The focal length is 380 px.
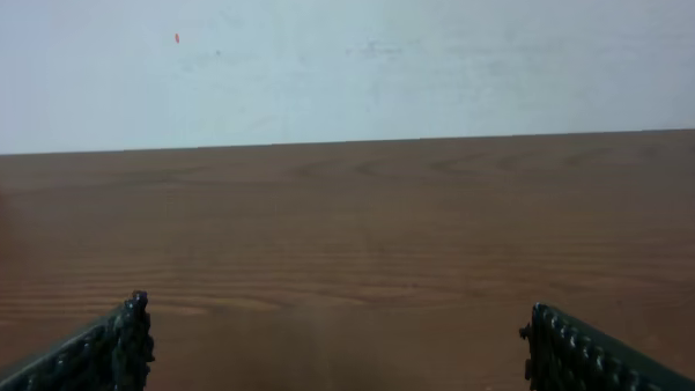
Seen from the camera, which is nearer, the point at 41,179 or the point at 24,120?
the point at 41,179

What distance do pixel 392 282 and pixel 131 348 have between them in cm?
28.2

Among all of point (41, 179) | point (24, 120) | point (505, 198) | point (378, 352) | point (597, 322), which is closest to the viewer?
point (378, 352)

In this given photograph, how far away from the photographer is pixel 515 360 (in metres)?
0.28

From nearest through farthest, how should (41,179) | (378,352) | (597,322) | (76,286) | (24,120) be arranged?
(378,352) < (597,322) < (76,286) < (41,179) < (24,120)

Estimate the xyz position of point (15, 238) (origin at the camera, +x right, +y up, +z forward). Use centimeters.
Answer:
(-36.2, -4.7, 40.7)

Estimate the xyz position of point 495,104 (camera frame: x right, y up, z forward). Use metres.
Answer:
(0.245, 0.150, 0.617)

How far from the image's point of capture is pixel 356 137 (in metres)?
0.62

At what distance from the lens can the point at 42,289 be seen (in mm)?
341

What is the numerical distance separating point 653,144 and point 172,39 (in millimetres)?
767

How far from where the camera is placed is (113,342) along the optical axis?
0.07 m

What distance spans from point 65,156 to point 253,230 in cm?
39.5

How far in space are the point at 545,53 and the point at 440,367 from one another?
0.52 metres

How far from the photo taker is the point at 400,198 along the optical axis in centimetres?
47.0

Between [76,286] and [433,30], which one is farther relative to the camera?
[433,30]

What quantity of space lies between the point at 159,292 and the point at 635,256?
1.513ft

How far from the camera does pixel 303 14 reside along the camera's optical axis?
522 mm

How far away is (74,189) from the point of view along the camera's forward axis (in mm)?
497

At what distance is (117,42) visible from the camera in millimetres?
522

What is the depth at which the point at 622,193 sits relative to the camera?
476 millimetres

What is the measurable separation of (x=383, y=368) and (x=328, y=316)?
0.207ft

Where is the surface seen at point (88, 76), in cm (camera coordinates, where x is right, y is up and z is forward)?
(-37.9, 17.4, 54.3)
